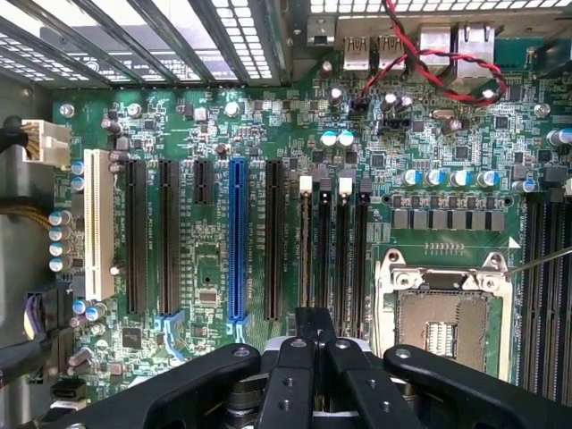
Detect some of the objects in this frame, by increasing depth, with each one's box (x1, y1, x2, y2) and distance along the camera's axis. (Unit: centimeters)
- black PCIe slot: [299, 193, 312, 307], 18.1 cm
- silver capacitor: [547, 128, 572, 146], 18.5 cm
- silver capacitor: [380, 93, 398, 112], 18.6 cm
- silver capacitor: [329, 88, 342, 106], 18.8 cm
- black RAM slot: [519, 201, 572, 405], 19.6 cm
- white PCI slot: [84, 149, 114, 300], 19.7 cm
- black PCIe slot: [315, 191, 332, 307], 19.7 cm
- black PCIe slot: [265, 160, 284, 320], 19.8 cm
- blue PCIe slot: [228, 158, 248, 322], 19.8 cm
- black RAM slot: [193, 159, 214, 206], 19.9 cm
- green motherboard: [54, 40, 570, 401], 20.0 cm
- black RAM slot: [351, 192, 370, 339], 20.0 cm
- black PCIe slot: [333, 196, 350, 336], 20.0 cm
- black PCIe slot: [158, 160, 181, 315], 20.2 cm
- silver capacitor: [49, 241, 72, 257], 20.6 cm
- silver capacitor: [48, 225, 72, 241], 20.7 cm
- black PCIe slot: [125, 160, 148, 315], 20.7 cm
- silver capacitor: [85, 303, 107, 322], 20.7 cm
- silver capacitor: [68, 347, 92, 366], 21.2 cm

